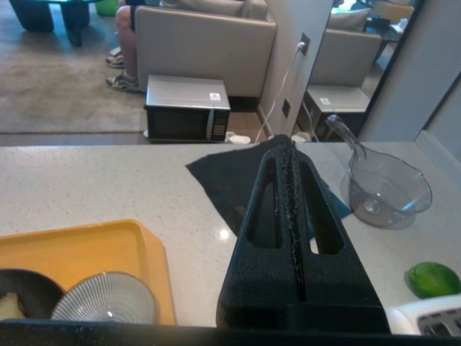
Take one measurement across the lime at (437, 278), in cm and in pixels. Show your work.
Real size ≈ 8.3 cm
Endpoints: (407, 283), (457, 275)
Size in the image = √((457 − 407)² + (283 − 275)²) = 51 px
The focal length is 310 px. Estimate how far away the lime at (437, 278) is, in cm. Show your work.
Distance = focal length × real size / size in the image = 310 × 8.3 / 51 = 50.5 cm
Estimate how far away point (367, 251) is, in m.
0.594
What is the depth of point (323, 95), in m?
2.216
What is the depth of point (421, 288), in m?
0.521
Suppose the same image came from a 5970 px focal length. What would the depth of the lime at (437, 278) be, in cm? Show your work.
Distance = focal length × real size / size in the image = 5970 × 8.3 / 51 = 971.6 cm
